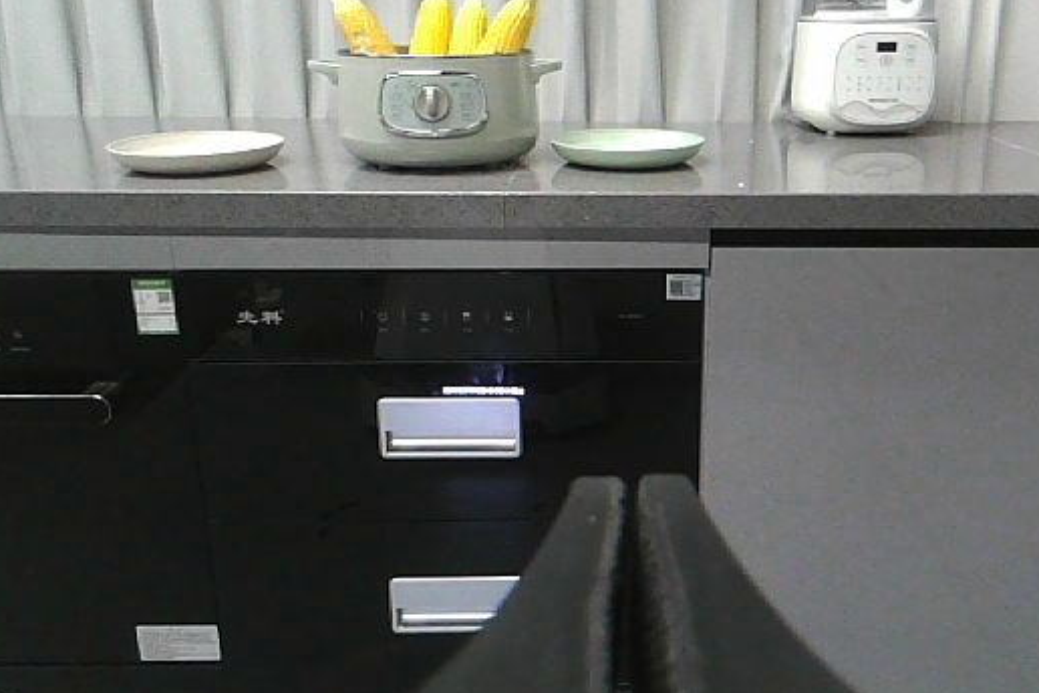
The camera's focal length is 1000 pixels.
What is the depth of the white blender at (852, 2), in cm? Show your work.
Real size ≈ 20.7 cm
Endpoints: (802, 1), (933, 6)
Apparent size = √((933 − 802)² + (6 − 1)²) = 131 px
Depth = focal length × real size / apparent size = 1000 × 20.7 / 131 = 158.0 cm
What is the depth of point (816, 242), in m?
1.101
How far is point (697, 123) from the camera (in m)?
1.641
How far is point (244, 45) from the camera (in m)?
1.635
